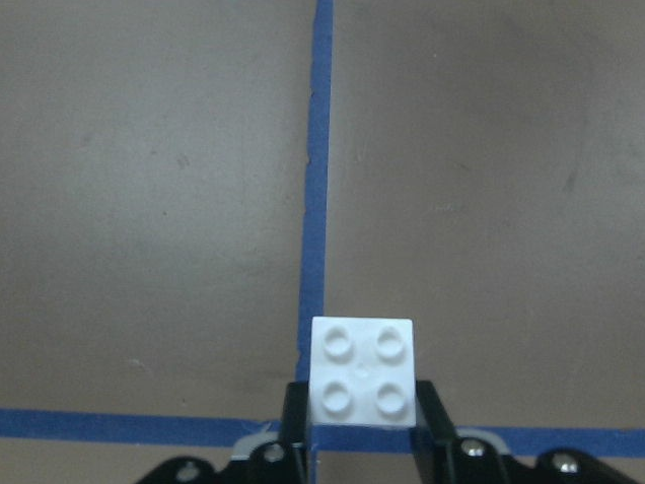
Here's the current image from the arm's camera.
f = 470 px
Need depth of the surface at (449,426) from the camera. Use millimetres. About 120 mm
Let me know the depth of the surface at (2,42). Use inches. About 9.2 in
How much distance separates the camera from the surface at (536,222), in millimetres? About 204 mm
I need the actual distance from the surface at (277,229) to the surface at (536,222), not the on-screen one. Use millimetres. About 112 mm
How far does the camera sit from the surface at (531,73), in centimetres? About 23.2 cm
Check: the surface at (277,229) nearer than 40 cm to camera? Yes
